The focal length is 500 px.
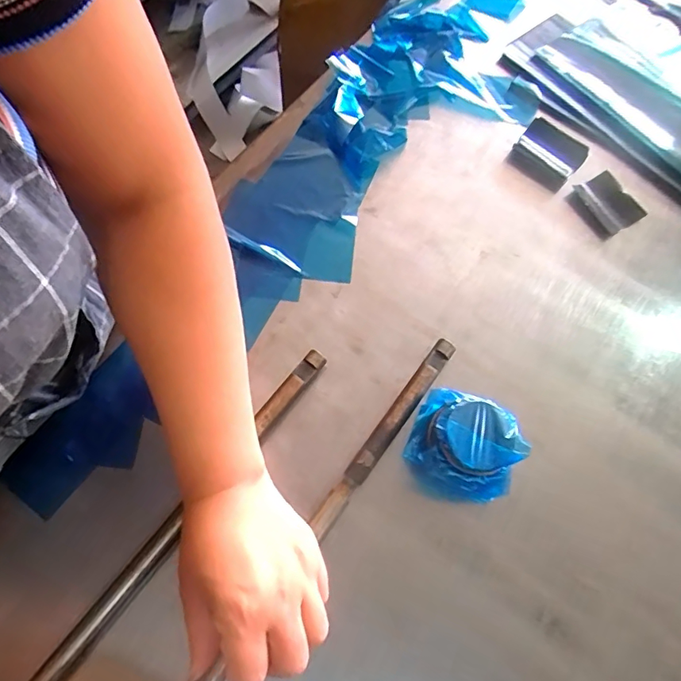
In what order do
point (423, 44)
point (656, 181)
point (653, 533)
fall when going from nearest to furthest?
point (653, 533)
point (656, 181)
point (423, 44)

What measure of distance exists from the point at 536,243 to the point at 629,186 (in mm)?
122

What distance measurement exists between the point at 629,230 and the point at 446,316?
8.11 inches

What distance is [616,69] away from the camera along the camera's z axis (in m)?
0.553

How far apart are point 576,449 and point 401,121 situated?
1.226ft

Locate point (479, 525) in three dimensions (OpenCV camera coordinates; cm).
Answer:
(10.4, 13.8, 37.0)

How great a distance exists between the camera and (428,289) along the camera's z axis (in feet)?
1.462

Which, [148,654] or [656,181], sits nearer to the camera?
[148,654]

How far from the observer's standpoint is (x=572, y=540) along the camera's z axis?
1.201 ft

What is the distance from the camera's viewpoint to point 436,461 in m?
0.352

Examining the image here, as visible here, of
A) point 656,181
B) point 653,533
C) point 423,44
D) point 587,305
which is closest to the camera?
point 653,533

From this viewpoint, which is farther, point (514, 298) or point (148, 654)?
point (514, 298)

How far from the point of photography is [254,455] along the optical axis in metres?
0.328

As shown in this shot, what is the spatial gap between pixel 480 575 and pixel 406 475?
0.086m

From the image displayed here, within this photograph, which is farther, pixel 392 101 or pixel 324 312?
pixel 392 101

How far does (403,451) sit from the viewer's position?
0.393 metres

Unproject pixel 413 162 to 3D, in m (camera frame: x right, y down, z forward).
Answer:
(0.075, -0.181, 0.504)

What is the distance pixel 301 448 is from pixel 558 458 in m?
0.200

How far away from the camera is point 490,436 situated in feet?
1.116

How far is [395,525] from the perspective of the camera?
36.8 cm

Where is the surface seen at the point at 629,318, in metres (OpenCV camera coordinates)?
(0.255, -0.019, 0.439)

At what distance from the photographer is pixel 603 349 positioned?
0.427 meters

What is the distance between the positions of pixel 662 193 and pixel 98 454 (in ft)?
1.870
